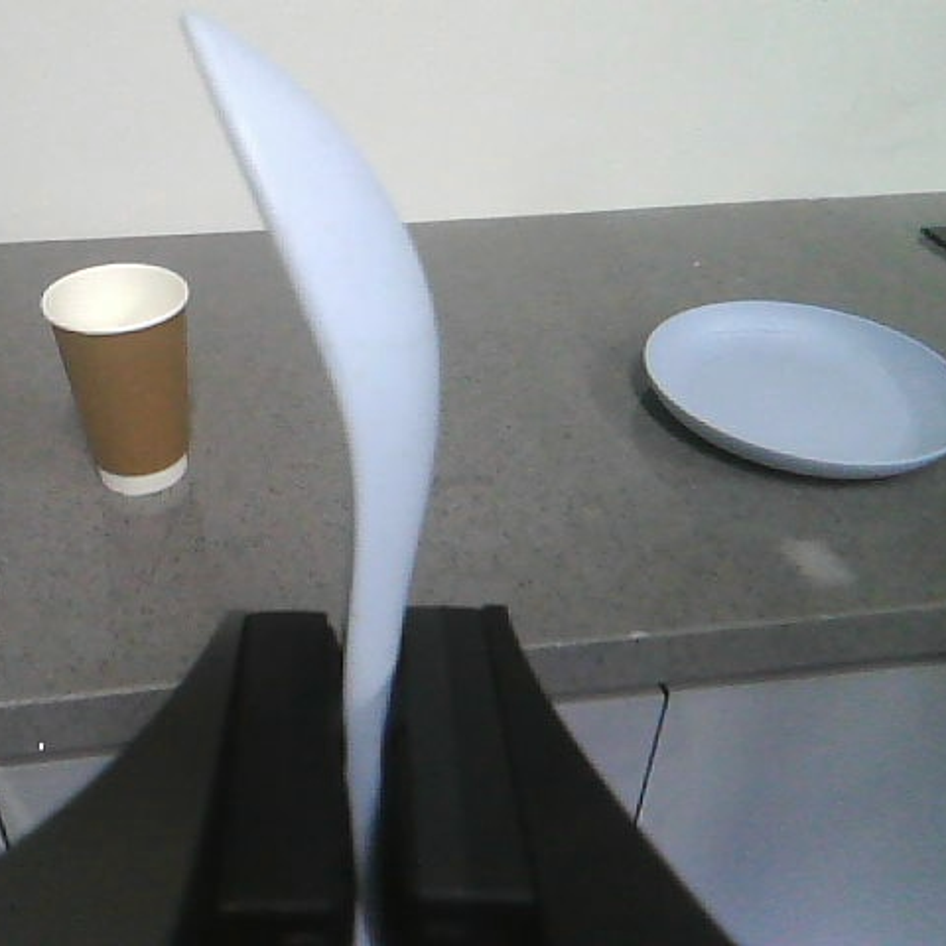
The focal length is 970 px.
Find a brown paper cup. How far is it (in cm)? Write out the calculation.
Location: (117, 310)
Edge pixels: (115, 265), (115, 489)
Apparent size = 489 − 265 = 224 px
Real size ≈ 14.6 cm
Depth = focal length × real size / apparent size = 970 × 14.6 / 224 = 63.2 cm
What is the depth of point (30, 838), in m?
0.076
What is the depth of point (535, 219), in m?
1.023
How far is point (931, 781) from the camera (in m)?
0.659
